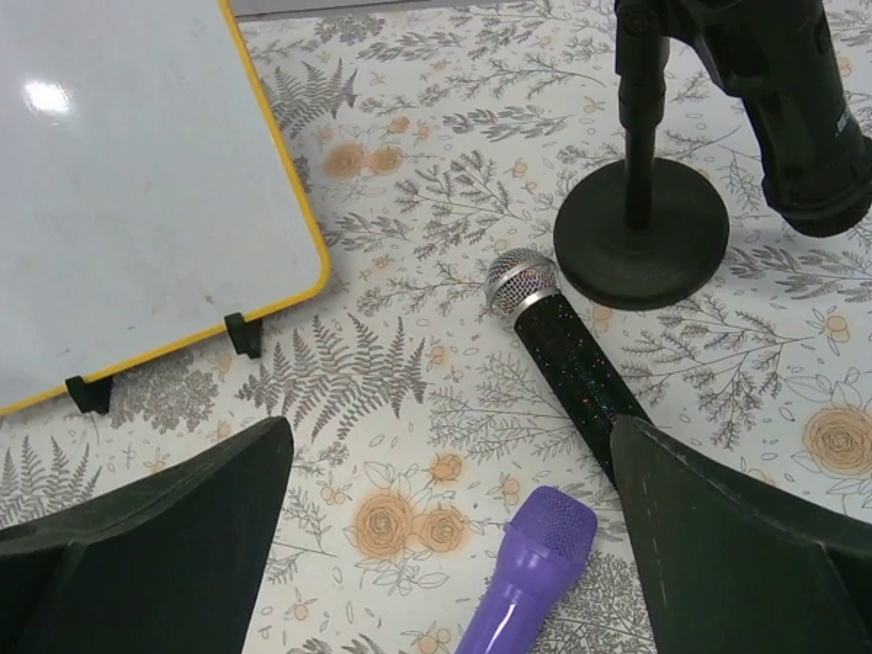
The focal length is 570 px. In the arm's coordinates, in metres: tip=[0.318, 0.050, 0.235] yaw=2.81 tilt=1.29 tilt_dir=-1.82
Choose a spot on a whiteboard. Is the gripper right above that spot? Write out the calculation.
Whiteboard: pixel (150, 211)
Going straight down, the gripper lands at: (547, 517)
Error right in the picture ≈ -0.275 m
Error up in the picture ≈ 0.226 m
Picture right, in the arm's axes = (cos(yaw), sin(yaw)) = (cos(2.81), sin(2.81)) = (-0.946, 0.326)
Picture up, in the arm's axes = (-sin(yaw), cos(yaw)) = (-0.326, -0.946)
Move = error right × picture right + error up × picture up = -0.275 × (-0.946, 0.326) + 0.226 × (-0.326, -0.946) = (0.186, -0.303) m
Goal = tip + move = (0.318, 0.050) + (0.186, -0.303) = (0.504, -0.253) m
Distance to move = √(0.186² + (-0.303)²) = 0.356 m
Lined up (within 0.02 m)? 0.356 ≥ 0.02, so no
